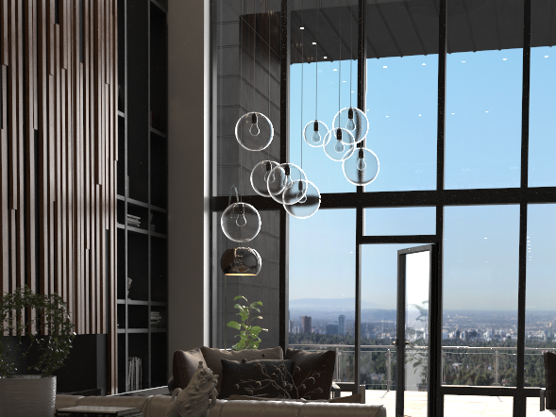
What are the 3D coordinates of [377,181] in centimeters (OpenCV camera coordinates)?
(107, -28, 903)

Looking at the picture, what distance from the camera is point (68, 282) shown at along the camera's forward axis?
7.09 meters

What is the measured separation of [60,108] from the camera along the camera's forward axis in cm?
721

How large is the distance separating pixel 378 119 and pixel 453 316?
2.26 meters

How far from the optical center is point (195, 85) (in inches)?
375

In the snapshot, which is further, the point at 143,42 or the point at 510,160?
the point at 143,42

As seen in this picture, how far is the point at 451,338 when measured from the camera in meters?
8.56

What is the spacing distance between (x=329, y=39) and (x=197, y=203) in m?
2.28

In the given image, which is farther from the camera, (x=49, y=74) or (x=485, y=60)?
(x=485, y=60)

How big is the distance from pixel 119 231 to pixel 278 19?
3.01 metres

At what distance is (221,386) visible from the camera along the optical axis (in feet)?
23.6

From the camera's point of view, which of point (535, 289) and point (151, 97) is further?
point (151, 97)

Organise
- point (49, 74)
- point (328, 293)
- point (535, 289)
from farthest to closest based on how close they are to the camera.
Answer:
point (328, 293)
point (535, 289)
point (49, 74)

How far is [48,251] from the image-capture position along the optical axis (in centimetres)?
689

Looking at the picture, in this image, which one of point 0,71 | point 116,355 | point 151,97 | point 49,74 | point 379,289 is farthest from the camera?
point 379,289

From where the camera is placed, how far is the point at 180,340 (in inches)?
362

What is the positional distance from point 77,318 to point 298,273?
2.80 meters

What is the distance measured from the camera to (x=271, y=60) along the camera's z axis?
9.58 metres

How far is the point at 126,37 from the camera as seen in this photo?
928 cm

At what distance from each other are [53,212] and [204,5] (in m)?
3.58

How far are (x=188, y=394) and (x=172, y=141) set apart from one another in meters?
6.75

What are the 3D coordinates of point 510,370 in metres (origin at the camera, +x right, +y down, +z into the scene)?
(2.41, 1.66, 8.33)

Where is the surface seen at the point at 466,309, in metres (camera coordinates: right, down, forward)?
(1.98, 1.05, 8.55)
